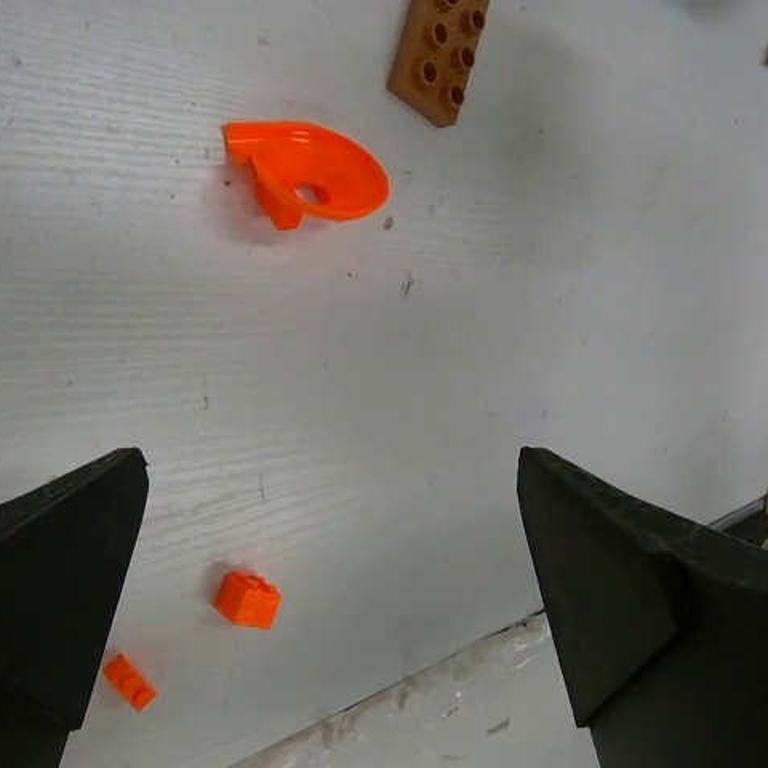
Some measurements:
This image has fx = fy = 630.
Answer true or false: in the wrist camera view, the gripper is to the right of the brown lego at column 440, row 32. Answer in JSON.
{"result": "false"}
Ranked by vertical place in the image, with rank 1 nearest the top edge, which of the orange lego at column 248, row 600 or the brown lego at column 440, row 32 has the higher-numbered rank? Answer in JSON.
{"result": "the orange lego"}
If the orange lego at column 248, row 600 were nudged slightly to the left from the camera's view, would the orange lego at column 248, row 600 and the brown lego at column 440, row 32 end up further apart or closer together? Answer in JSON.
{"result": "further apart"}
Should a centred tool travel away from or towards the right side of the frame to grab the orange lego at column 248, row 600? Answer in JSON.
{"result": "away from"}
